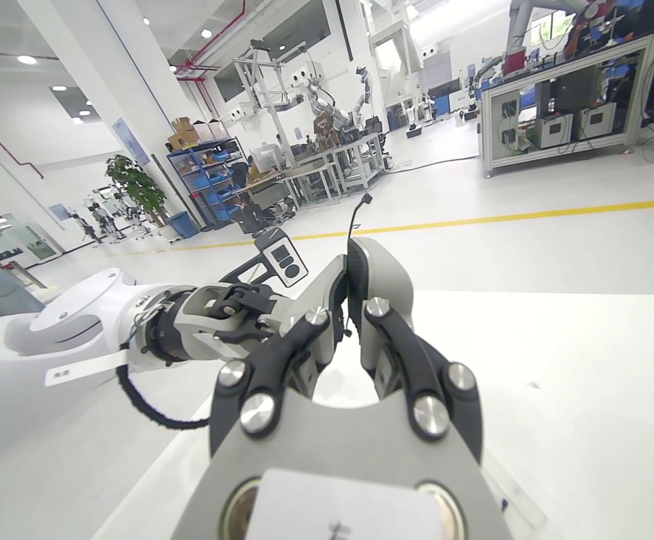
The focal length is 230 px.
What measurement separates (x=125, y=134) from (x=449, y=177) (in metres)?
5.425

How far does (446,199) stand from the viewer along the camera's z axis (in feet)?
8.515

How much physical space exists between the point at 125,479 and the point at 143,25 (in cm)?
600.7

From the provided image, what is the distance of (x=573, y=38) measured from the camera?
2.141 meters

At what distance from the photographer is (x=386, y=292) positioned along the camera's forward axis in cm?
10.3

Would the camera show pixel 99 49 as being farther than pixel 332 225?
Yes

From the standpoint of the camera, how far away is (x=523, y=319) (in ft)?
1.233

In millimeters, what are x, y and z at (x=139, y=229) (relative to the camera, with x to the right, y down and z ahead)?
(-4952, -554, 5439)

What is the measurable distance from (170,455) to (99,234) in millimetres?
7540

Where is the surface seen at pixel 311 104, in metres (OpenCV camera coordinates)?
(-0.531, -2.233, 3.410)

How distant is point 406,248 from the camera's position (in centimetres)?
200.1

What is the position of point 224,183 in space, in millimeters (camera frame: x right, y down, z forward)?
(-2472, -1399, 4581)

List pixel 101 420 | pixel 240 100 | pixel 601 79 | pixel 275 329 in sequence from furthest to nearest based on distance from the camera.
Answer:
1. pixel 240 100
2. pixel 601 79
3. pixel 101 420
4. pixel 275 329

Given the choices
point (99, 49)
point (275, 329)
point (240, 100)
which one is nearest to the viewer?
point (275, 329)

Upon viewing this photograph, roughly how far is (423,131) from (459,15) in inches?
83.17

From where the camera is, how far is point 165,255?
13.830ft

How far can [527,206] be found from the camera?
6.310 feet

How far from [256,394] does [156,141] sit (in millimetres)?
5589

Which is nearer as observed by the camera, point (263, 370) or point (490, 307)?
point (263, 370)

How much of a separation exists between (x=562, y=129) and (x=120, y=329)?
3.408 m

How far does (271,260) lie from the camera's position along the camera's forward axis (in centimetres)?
26.2

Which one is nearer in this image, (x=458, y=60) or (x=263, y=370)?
(x=263, y=370)

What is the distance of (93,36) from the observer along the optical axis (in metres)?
3.456
